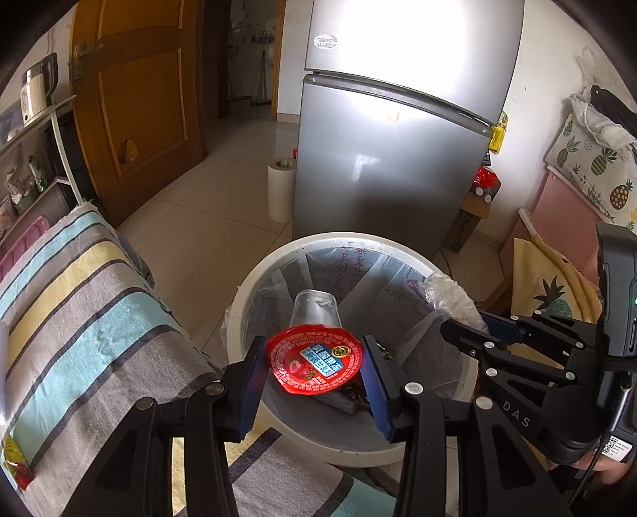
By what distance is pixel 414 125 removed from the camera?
445mm

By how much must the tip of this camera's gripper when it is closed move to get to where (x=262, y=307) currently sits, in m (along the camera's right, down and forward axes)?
(-0.055, -0.005, 0.117)

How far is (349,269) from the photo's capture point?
30.7 centimetres

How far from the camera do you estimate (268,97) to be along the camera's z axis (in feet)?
8.757

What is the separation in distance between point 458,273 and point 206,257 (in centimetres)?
102.2

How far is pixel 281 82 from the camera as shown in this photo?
1.761 m

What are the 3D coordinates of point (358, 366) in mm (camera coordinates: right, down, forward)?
(20, 40, 106)

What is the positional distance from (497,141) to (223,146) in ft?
5.690

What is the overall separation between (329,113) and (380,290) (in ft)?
1.504

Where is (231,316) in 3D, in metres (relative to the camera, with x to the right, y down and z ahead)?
(-0.072, 0.033, 0.201)

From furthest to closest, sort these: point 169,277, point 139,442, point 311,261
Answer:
point 169,277
point 311,261
point 139,442

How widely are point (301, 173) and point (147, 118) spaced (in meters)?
0.949

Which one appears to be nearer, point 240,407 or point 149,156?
point 240,407

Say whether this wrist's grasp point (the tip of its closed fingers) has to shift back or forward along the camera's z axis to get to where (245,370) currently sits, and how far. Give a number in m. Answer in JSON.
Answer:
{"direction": "back", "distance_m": 0.044}

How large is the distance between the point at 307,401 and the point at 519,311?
50.6 cm

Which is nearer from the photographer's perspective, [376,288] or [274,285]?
[274,285]

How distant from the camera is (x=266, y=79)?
2.535 meters

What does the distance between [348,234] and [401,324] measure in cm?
14.3

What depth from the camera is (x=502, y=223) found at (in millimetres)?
975

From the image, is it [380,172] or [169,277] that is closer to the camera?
[380,172]

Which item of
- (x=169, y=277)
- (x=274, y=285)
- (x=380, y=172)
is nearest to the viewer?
(x=274, y=285)

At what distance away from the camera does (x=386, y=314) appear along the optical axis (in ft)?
1.060

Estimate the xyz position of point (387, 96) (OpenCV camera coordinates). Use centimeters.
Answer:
(15.9, -40.7, 41.7)

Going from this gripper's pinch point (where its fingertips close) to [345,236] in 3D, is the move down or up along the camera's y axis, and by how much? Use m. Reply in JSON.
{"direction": "up", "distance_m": 0.084}

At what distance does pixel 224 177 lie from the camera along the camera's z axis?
1.240m

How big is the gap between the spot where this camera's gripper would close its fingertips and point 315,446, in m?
0.082

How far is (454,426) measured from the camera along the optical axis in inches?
2.39
